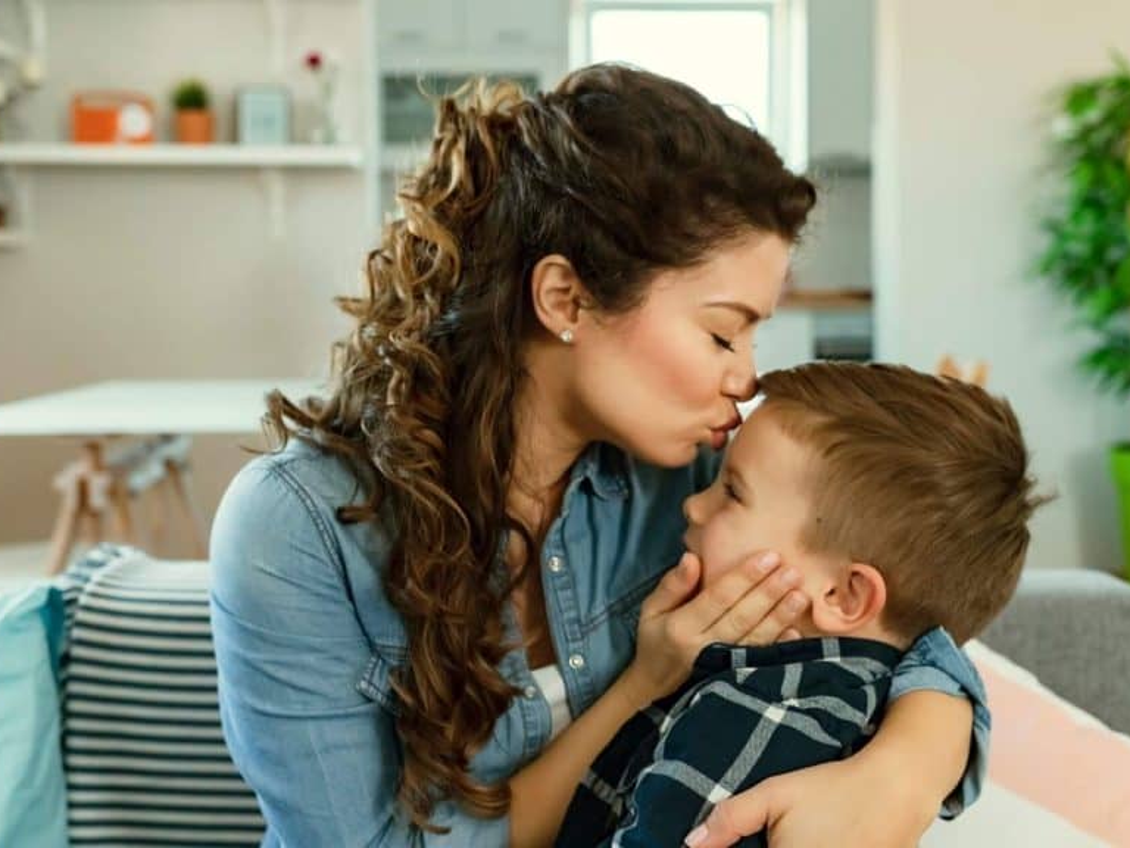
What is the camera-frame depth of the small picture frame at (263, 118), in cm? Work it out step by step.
Opposite edges: (263, 84), (263, 146)
Actual size parallel to the image plane ≈ 20.0 cm
Size in pixels = 146 - 84 = 62 px
Focal length ≈ 1580 px
Distance from the camera = focal length × actual size / size in pixels = 1580 × 20.0 / 62 = 509.7 cm
